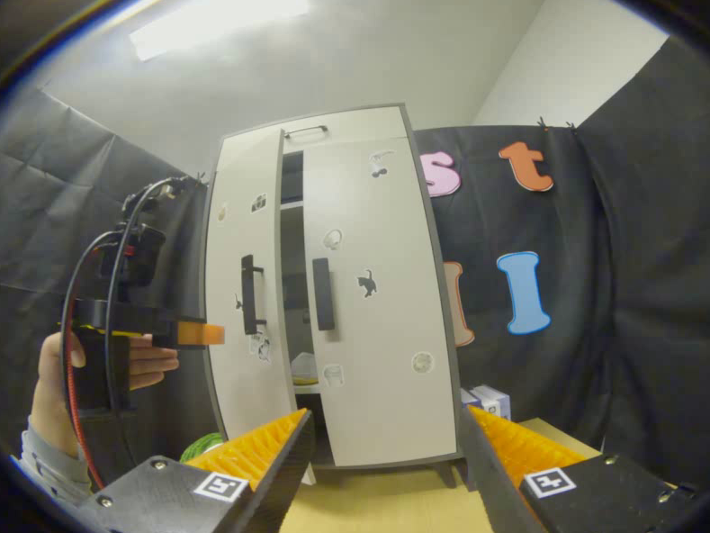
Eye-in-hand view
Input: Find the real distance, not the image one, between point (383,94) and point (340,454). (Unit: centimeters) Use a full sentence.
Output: Between point (383,94) and point (340,454), the distance is 251.8 cm.
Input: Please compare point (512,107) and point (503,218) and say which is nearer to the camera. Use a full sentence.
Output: Out of point (512,107) and point (503,218), closest to the camera is point (503,218).
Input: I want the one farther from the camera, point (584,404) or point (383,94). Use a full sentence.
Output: Between point (584,404) and point (383,94), the object deeper in the scene is point (383,94).
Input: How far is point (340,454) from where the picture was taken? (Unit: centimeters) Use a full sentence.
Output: In this image, the depth of point (340,454) is roughly 46.2 cm.
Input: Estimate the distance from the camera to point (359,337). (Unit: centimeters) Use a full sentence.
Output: The distance from the camera to point (359,337) comes out to 51.9 cm.
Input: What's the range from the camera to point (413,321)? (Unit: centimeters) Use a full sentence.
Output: In camera coordinates, point (413,321) has a depth of 51.4 cm.
